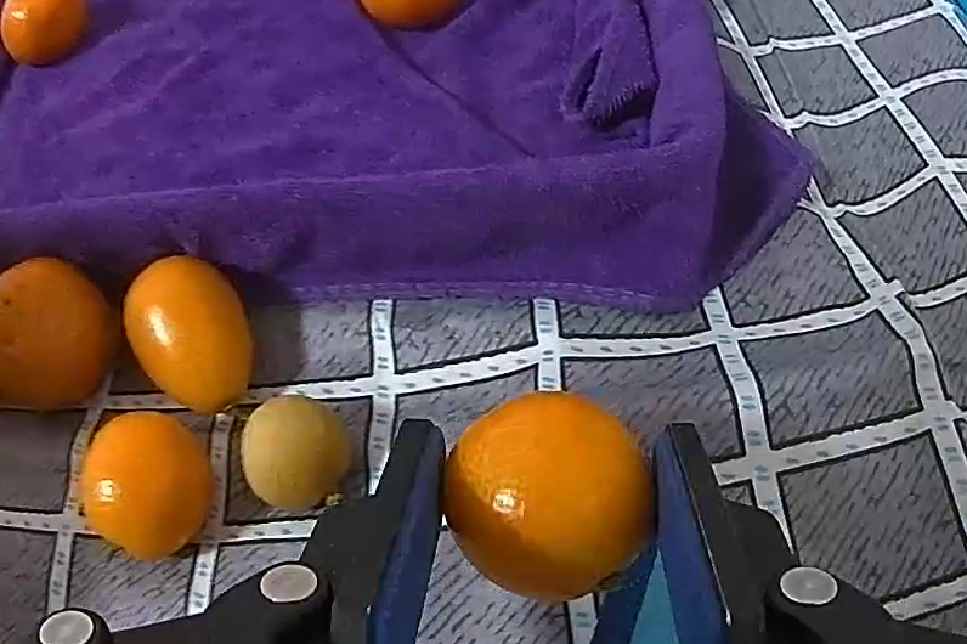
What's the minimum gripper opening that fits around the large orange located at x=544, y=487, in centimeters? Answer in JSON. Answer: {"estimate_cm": 3.2}
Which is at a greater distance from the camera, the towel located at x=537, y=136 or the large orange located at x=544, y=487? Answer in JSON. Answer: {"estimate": "towel"}
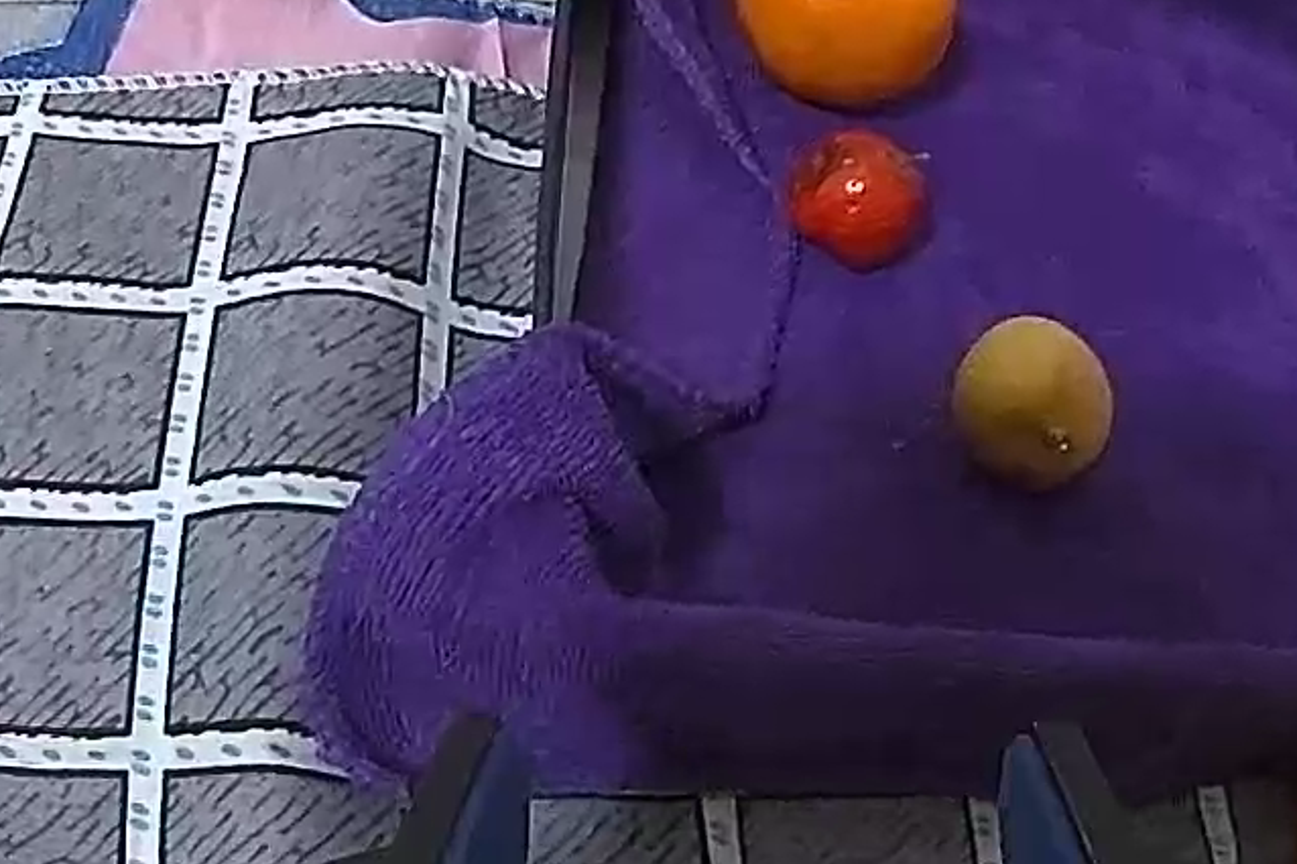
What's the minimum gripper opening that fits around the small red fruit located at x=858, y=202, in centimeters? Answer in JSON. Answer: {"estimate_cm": 2.5}
